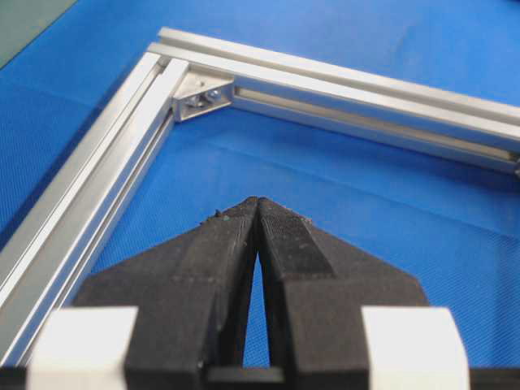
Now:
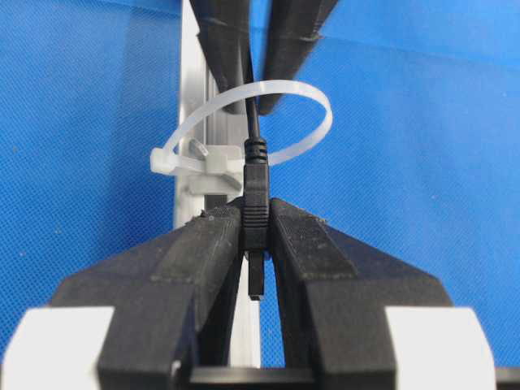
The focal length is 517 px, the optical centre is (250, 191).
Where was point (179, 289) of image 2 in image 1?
on the gripper
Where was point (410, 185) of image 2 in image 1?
out of view
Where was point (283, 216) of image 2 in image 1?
on the gripper
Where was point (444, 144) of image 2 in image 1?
out of view
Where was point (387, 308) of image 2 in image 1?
on the gripper
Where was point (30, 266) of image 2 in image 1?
out of view
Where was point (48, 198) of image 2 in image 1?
out of view
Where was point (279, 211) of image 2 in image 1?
on the gripper
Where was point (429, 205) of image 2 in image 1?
out of view
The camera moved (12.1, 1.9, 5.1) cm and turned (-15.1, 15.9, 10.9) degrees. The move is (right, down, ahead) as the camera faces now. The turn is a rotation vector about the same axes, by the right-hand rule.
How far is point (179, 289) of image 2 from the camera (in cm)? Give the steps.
Same point in image 1: it moves with the camera, so can't triangulate
Estimated depth ≈ 7.2 cm
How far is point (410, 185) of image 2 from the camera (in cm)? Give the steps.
Same point in image 1: out of view, so can't triangulate
Estimated depth ≈ 24.2 cm
